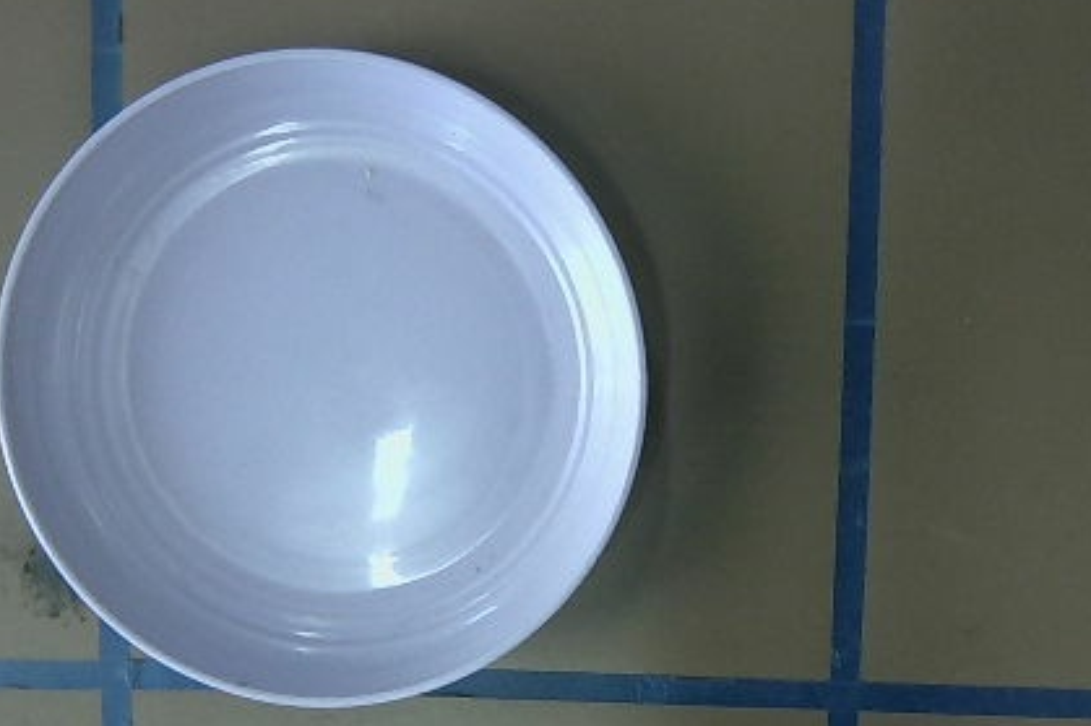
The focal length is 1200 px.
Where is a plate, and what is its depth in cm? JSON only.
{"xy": [321, 378], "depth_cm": 38.9}
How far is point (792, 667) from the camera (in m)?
0.394
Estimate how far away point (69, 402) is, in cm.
38.1
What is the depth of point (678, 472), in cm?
39.1
